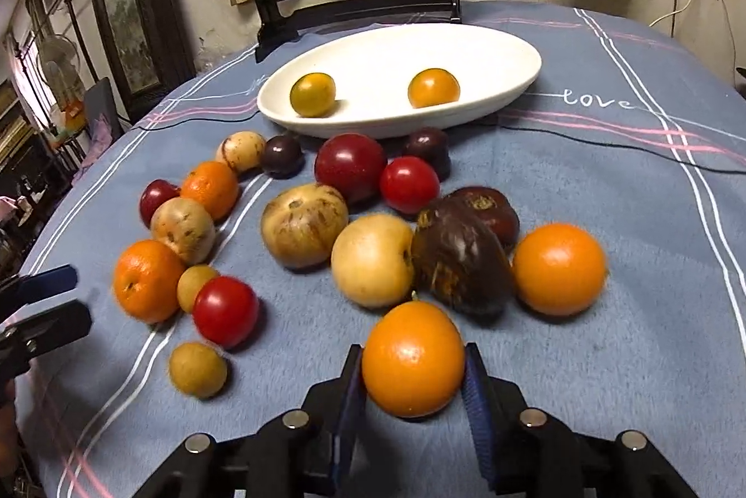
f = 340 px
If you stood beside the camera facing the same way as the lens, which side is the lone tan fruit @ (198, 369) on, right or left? left
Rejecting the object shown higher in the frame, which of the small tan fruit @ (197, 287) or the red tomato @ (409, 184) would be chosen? the small tan fruit
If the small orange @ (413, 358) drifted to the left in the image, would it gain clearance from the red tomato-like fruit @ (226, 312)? no
